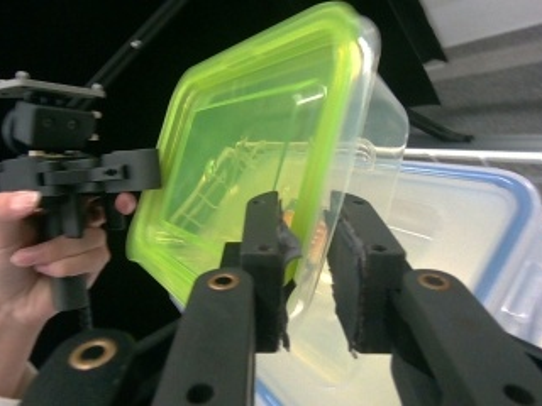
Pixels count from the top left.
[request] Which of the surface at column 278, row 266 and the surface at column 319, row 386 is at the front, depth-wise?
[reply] the surface at column 278, row 266
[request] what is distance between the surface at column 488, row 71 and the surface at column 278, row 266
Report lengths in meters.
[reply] 1.914 m
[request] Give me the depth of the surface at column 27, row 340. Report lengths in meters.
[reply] 0.278 m
